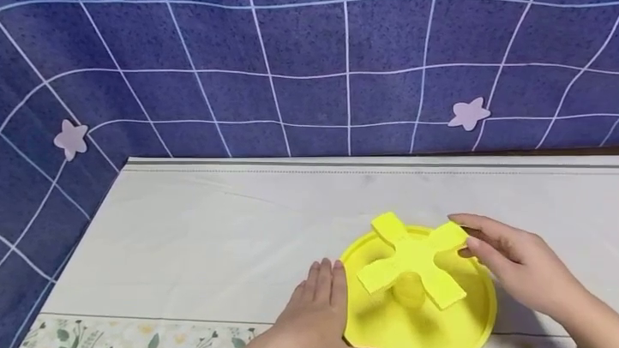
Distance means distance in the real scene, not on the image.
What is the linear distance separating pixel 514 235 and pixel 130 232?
1.752ft

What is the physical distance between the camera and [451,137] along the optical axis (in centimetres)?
64.0

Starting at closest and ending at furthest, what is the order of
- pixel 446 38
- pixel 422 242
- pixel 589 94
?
pixel 422 242, pixel 446 38, pixel 589 94

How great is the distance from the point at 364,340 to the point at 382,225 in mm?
145

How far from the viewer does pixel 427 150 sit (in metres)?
0.681

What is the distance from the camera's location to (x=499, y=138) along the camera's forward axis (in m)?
0.635

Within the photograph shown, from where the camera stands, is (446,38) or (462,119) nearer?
(446,38)

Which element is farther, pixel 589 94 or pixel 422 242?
pixel 589 94

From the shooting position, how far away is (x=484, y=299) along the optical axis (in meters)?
0.492

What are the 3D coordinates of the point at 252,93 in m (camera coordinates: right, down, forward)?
(-0.080, -0.127, 0.581)

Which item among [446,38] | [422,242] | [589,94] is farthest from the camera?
[589,94]

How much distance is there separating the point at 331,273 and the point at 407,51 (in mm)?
328

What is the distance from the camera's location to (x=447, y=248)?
0.437m

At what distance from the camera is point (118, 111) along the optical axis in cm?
65.1

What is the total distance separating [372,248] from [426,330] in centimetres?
12.4

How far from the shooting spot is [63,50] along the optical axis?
0.549m

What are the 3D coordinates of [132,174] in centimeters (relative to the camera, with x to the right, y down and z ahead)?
(-30.2, 0.0, 73.0)

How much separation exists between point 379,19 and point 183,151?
0.428m

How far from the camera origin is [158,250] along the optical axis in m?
0.618

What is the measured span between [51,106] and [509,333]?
67.3cm

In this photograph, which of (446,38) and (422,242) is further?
(446,38)

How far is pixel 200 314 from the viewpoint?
0.543 metres

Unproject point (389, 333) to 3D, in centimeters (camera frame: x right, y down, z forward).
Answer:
(9.3, 20.2, 48.5)
